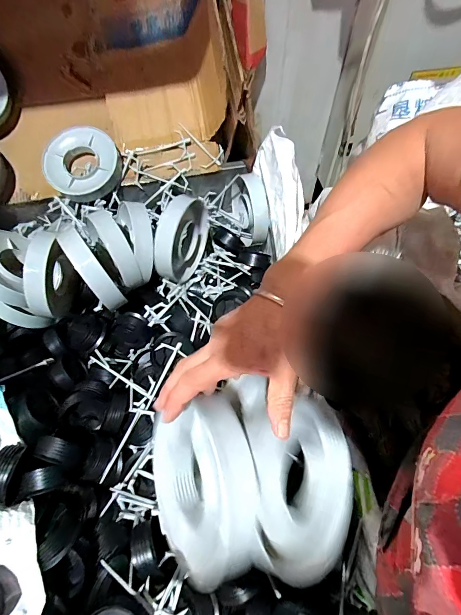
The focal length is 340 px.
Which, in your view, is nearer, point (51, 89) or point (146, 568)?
point (146, 568)

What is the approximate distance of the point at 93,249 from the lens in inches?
28.20

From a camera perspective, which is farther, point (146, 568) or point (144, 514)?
point (144, 514)

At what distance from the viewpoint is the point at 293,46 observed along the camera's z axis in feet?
2.01

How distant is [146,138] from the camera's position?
2.553 feet

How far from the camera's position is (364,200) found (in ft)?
0.98

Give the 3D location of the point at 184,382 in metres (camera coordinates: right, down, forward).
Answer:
(-0.038, 0.061, 0.273)

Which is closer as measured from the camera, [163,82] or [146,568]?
[146,568]

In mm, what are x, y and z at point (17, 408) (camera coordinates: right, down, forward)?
(-313, 149, 494)

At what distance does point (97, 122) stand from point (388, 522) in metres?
0.90

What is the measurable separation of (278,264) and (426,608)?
0.26 metres

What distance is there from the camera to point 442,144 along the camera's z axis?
0.930 ft

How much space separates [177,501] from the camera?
34.2cm

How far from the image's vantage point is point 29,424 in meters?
0.49

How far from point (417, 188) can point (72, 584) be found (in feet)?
2.00

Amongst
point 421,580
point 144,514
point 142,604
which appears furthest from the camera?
point 144,514

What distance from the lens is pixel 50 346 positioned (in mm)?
624

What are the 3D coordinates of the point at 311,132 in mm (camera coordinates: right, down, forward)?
(185, -398, 767)

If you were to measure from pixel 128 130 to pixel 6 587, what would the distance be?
0.83 m

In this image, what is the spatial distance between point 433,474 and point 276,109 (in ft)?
2.36

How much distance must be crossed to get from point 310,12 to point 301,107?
155 mm

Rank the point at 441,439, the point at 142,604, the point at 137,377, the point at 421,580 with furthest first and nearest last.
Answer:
the point at 137,377, the point at 142,604, the point at 441,439, the point at 421,580

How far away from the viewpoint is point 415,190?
0.963ft
